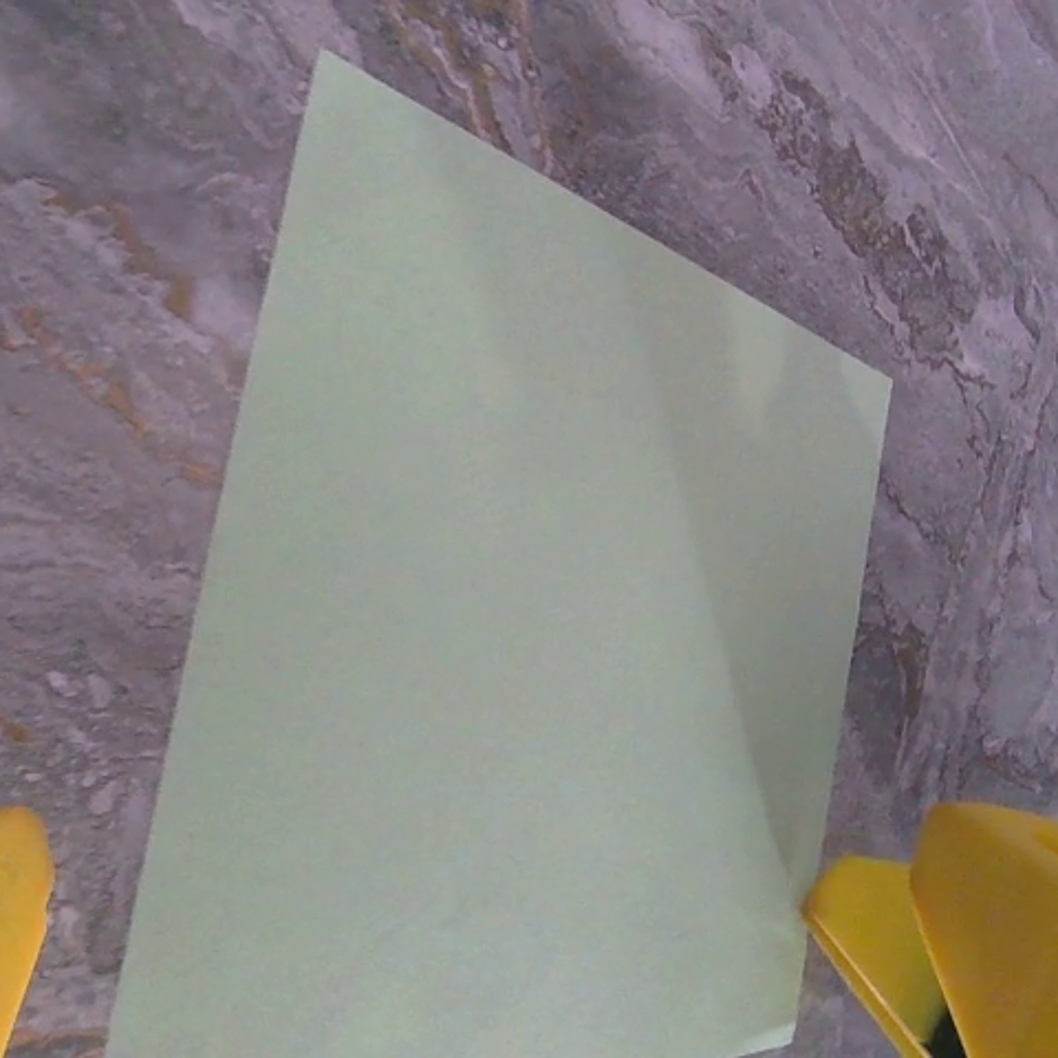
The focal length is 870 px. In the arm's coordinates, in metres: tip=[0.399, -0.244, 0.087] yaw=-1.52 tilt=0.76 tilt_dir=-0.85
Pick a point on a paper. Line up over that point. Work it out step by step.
Paper: at (494, 787)
Where the gripper would land: (241, 737)
Gap right in the picture ≈ 0.054 m
Gap up in the picture ≈ -0.019 m
Picture right, in the arm's axes = (cos(yaw), sin(yaw)) = (cos(-1.52), sin(-1.52)) = (0.051, -0.999)
Picture up, in the arm's axes = (-sin(yaw), cos(yaw)) = (0.999, 0.051)
Move = gap right × picture right + gap up × picture up = 0.054 × (0.051, -0.999) + (-0.019) × (0.999, 0.051) = (-0.016, -0.055) m
Target = tip + move = (0.399, -0.244) + (-0.016, -0.055) = (0.383, -0.299) m
Length of the move = √((-0.016)² + (-0.055)²) = 0.057 m
Lined up before the move (within 0.02 m)? 0.057 ≥ 0.02, so no
